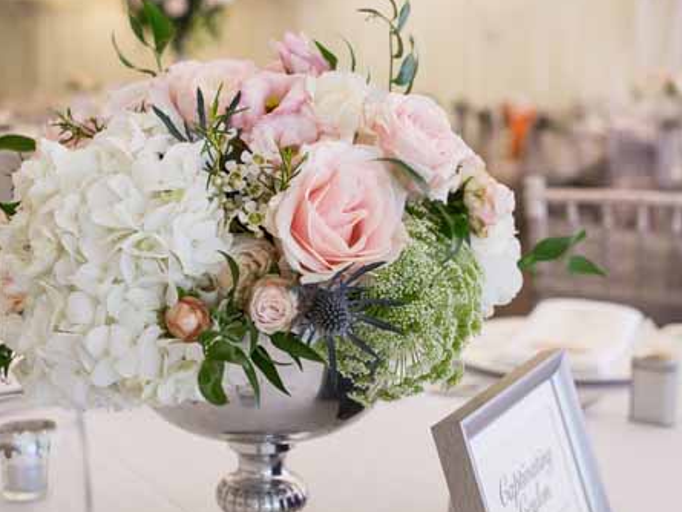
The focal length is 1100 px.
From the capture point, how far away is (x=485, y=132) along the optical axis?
909cm

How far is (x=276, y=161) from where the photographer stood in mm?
818

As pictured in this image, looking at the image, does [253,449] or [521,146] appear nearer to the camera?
[253,449]

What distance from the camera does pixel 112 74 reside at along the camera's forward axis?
51.1 feet

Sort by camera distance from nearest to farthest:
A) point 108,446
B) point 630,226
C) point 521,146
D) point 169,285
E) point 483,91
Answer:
point 169,285
point 108,446
point 630,226
point 521,146
point 483,91

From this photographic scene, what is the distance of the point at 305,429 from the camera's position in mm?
925

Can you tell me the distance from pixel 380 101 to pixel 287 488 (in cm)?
36

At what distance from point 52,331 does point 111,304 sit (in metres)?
0.06

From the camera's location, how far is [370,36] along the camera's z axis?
13.8 meters

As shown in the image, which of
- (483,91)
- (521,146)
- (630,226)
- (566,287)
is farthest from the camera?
(483,91)

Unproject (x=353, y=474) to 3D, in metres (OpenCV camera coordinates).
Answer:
(0.01, 0.24, 1.25)

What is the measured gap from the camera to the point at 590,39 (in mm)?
11523

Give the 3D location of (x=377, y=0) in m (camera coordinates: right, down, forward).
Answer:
(0.39, -2.74, 11.85)

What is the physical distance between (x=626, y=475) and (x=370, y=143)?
590mm

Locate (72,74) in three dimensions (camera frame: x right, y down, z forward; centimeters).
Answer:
(-397, -269, 1607)

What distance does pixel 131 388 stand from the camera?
0.81m

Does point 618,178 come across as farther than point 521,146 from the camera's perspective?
No

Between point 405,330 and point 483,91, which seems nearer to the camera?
point 405,330

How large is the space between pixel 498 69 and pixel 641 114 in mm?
4982

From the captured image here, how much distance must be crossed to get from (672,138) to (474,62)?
6973 millimetres

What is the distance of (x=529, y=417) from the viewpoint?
3.05 ft

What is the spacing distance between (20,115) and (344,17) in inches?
243

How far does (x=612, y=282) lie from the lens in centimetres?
264
